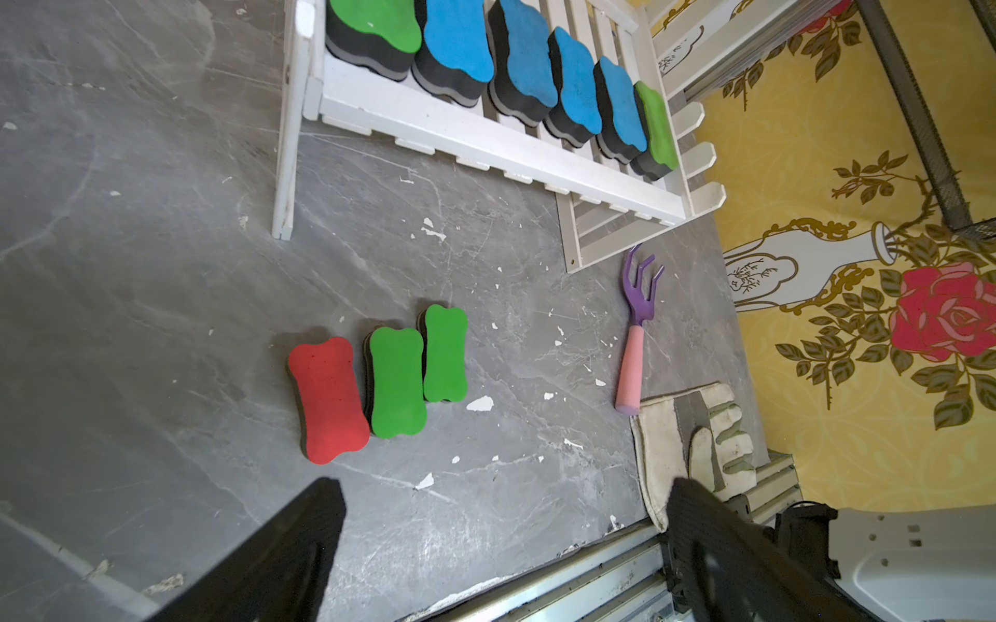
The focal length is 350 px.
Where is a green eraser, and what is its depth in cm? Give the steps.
Location: (444, 322)
Opposite edges: (426, 353), (464, 353)
Apparent size = 464 - 426 = 38 px
Physical size ≈ 3.1 cm
Distance from the camera = focal length × physical size / apparent size = 350 × 3.1 / 38 = 28.6 cm
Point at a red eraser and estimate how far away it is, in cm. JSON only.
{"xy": [337, 428], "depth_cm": 22.0}
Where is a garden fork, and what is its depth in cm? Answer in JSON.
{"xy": [641, 305], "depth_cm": 45.6}
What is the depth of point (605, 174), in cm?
23.7
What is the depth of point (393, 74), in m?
0.164
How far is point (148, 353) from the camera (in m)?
0.195
